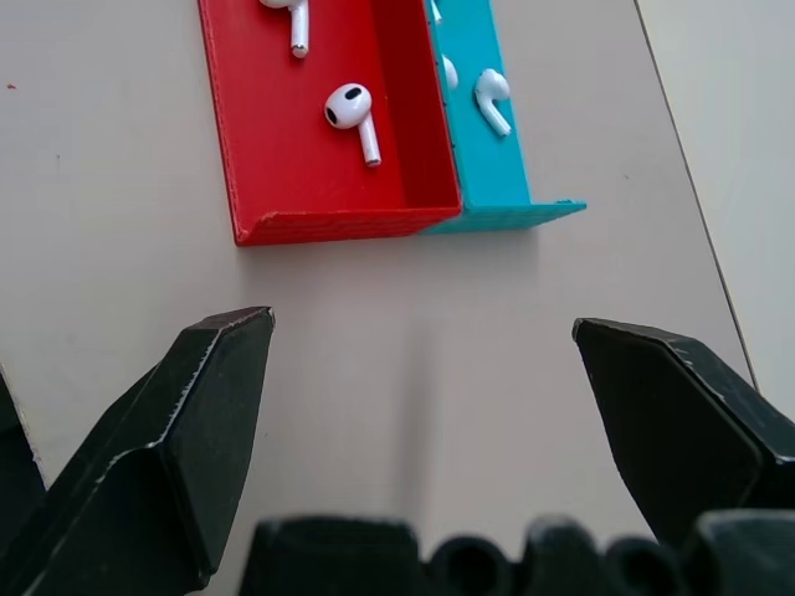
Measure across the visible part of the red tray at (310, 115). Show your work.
Actual size ≈ 8.0 cm
Edge pixels: (219, 130), (440, 96)
Size in pixels = sqrt((440 - 219)^2 + (130 - 96)^2) = 224 px
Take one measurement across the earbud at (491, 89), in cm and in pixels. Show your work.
Actual size ≈ 2.7 cm
Edge pixels: (491, 68), (493, 128)
Size in pixels = sqrt((493 - 491)^2 + (128 - 68)^2) = 60 px
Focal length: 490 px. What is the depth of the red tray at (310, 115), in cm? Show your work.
Depth = focal length * actual size / size in pixels = 490 * 8.0 / 224 = 17.5 cm
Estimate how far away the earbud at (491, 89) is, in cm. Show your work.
Depth = focal length * actual size / size in pixels = 490 * 2.7 / 60 = 22.1 cm
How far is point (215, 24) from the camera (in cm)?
17.4
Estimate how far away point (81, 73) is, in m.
0.150
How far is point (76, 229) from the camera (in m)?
0.142
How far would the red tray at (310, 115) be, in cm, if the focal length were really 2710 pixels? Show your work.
Depth = focal length * actual size / size in pixels = 2710 * 8.0 / 224 = 96.8 cm
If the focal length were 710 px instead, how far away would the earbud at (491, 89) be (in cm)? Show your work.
Depth = focal length * actual size / size in pixels = 710 * 2.7 / 60 = 32.0 cm
